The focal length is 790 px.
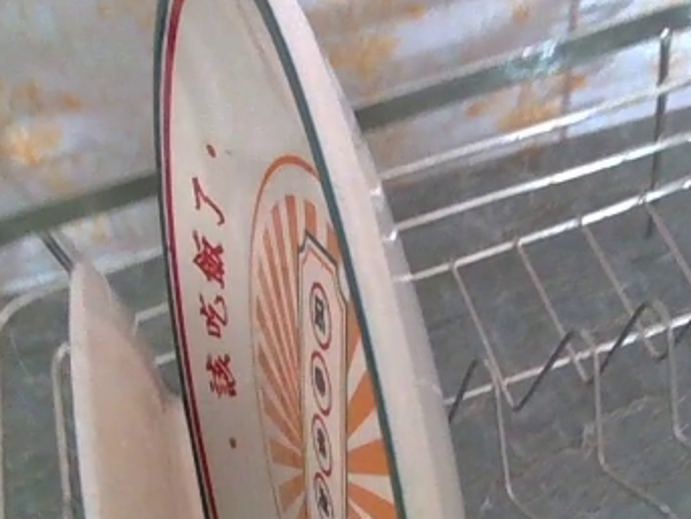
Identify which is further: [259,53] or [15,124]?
[15,124]

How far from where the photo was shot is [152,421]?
0.611 ft

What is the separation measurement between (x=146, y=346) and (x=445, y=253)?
0.187 metres

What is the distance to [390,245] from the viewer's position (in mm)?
71

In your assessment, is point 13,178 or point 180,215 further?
point 13,178

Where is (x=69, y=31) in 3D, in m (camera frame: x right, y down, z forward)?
(-0.099, -0.082, 0.312)

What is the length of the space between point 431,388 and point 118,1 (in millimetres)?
271

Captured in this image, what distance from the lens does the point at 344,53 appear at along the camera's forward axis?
1.111ft

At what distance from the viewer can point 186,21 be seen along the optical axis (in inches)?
6.13

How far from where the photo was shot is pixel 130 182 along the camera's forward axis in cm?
28.8

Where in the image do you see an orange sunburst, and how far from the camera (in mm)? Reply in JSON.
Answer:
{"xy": [298, 346], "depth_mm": 156}

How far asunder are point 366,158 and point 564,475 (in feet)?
0.864

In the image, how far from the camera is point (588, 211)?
0.371 metres

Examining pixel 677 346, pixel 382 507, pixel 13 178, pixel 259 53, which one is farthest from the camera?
pixel 13 178

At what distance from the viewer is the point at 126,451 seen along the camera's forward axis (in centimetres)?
16.2

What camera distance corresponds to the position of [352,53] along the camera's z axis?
1.113ft

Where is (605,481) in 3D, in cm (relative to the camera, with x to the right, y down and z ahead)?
(10.4, 8.9, 30.0)

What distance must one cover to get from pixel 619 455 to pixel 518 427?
0.141 feet
